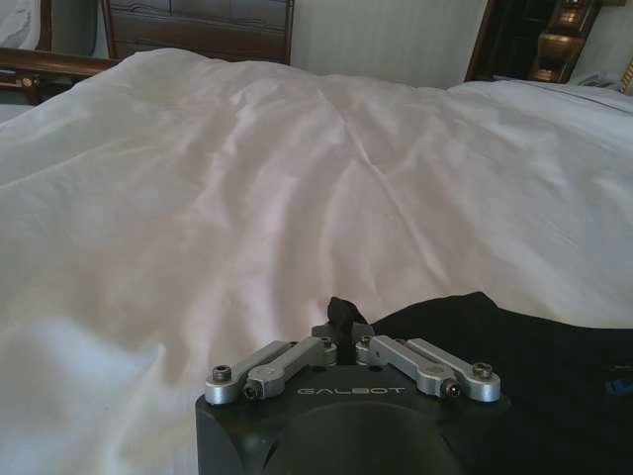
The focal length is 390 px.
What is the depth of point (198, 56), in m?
1.16
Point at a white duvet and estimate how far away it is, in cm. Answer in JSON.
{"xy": [192, 200], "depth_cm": 39.0}
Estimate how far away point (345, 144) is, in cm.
58.0
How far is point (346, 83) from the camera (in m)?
1.14
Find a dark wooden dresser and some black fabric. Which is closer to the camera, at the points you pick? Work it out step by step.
Dark wooden dresser: pixel (233, 30), depth: about 247.3 cm
Black fabric: pixel (566, 375), depth: about 24.0 cm
Depths: 24.0 < 247.3
Closer: black fabric
